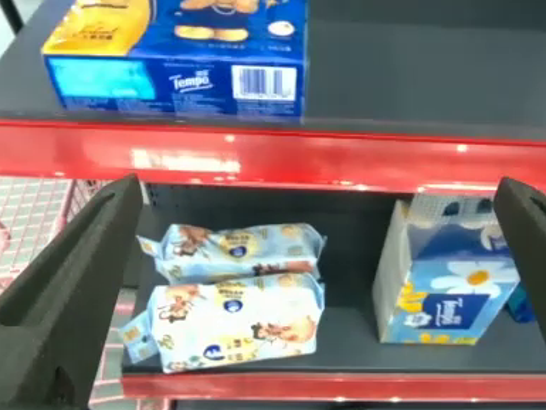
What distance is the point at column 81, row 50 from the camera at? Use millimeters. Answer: 287 mm
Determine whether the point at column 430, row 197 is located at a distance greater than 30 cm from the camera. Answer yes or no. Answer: Yes
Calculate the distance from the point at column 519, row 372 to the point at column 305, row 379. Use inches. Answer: 11.7 in
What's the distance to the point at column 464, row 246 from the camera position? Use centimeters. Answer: 52.7 cm
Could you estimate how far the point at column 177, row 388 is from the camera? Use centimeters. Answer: 64.4 cm
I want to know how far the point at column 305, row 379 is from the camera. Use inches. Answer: 25.1 in
